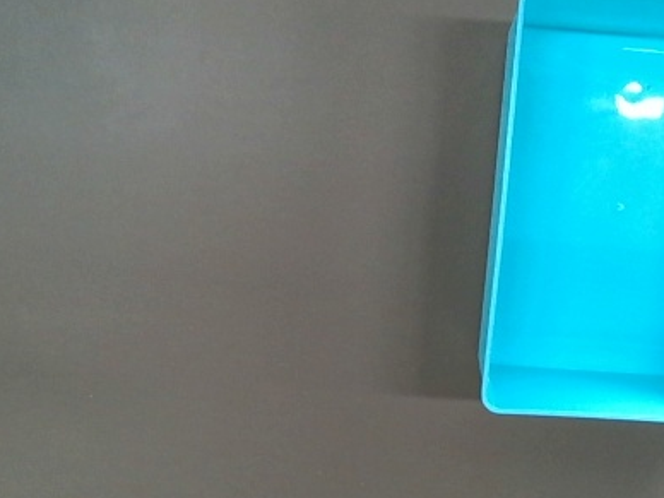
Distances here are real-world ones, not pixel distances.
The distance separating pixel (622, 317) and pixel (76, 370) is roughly 505 mm.
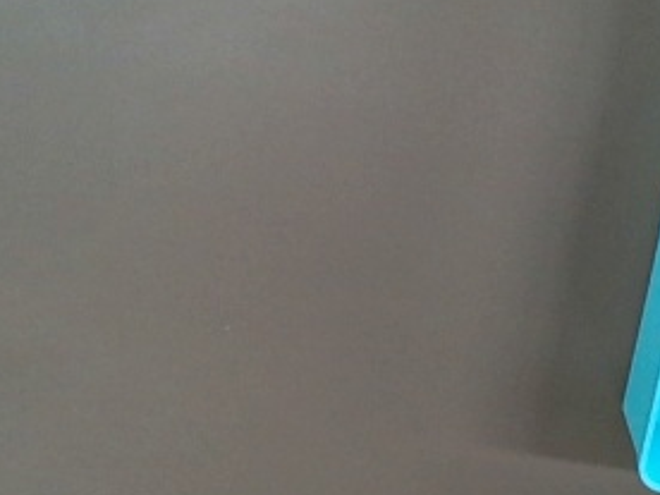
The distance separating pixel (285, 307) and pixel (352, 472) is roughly 120 mm.
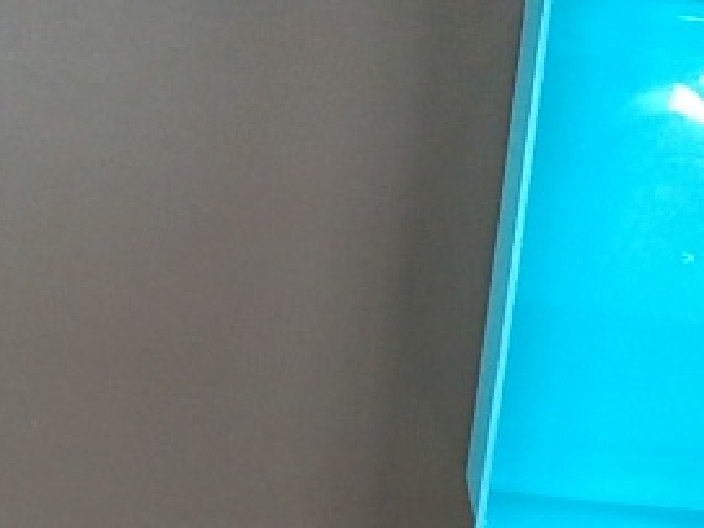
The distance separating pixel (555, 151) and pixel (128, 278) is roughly 258 mm.
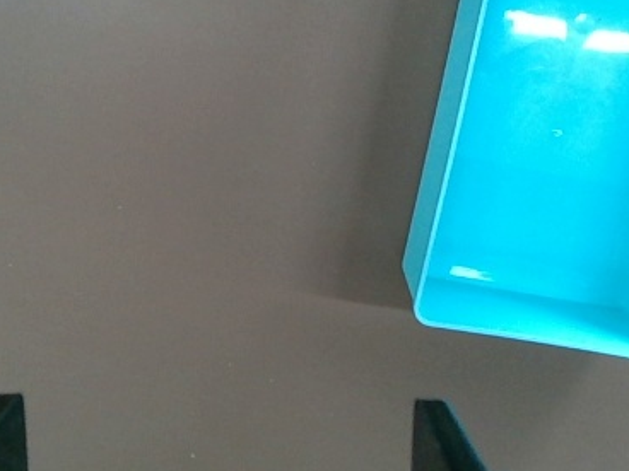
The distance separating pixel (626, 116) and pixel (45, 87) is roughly 520 mm.
